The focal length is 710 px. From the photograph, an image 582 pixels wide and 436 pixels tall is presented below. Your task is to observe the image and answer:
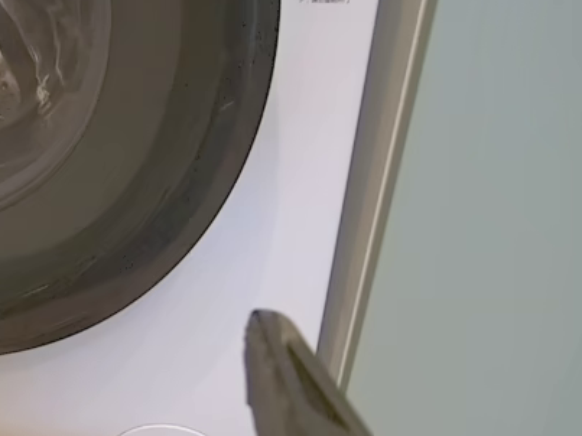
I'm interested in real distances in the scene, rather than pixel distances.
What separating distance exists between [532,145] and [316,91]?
15.5 cm

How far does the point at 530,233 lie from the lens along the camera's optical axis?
1.856 feet

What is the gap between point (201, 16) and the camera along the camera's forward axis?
0.40m

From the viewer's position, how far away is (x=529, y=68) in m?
0.50

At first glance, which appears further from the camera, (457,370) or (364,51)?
(457,370)

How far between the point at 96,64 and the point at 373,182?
21.0 cm

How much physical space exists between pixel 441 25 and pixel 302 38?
0.290ft

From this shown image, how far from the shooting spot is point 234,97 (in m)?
0.42

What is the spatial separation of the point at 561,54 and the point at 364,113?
0.400ft

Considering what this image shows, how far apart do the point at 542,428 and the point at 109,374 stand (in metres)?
0.37

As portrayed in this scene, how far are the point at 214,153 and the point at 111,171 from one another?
0.07m

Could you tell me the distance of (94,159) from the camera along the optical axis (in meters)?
0.45

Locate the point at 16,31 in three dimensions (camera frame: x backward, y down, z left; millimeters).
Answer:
(-440, -124, 176)

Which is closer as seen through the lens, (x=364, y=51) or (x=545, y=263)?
(x=364, y=51)

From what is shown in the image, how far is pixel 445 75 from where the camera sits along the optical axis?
49.6 centimetres

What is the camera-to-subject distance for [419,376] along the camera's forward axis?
62.4 cm

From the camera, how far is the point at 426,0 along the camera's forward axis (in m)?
0.47

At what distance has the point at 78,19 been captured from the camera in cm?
42.9

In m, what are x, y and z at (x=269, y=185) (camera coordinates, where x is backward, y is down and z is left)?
(-0.499, -0.022, 0.016)

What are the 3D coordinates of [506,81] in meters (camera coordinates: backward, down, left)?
(-0.505, -0.087, -0.132)
